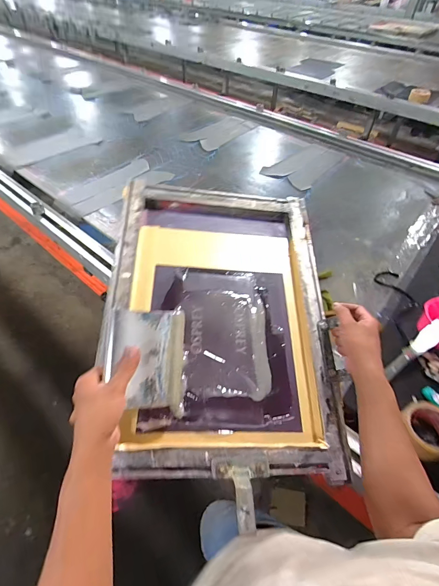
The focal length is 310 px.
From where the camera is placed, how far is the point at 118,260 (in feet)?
1.89

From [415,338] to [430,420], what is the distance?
0.667 feet

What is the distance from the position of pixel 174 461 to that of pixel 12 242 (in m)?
2.35

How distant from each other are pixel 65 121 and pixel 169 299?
6.797ft

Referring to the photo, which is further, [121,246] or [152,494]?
[152,494]

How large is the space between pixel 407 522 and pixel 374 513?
43 millimetres

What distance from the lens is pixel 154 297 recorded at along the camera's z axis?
582 mm

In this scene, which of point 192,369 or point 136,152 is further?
point 136,152

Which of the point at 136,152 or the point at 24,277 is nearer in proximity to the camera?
the point at 136,152

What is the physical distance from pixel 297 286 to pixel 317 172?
83.6 centimetres

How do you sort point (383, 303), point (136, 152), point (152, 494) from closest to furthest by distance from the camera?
point (383, 303), point (152, 494), point (136, 152)

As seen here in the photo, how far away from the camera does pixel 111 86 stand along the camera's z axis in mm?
2207

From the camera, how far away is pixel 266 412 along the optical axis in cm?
51.4

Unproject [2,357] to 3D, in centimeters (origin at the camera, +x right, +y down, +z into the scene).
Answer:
(-111.4, 33.0, 159.3)

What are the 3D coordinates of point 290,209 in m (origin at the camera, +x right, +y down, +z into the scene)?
(0.161, -0.189, 0.704)

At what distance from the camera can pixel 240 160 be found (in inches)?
54.05

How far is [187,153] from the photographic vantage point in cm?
141.7

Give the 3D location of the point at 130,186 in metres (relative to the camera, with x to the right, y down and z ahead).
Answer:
(-0.189, -0.226, 0.660)

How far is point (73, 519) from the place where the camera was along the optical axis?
332 millimetres

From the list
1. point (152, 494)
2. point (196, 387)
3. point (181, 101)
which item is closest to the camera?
point (196, 387)

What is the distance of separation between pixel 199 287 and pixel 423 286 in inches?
25.81

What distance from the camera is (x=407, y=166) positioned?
1274mm

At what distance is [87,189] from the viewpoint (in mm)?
1198
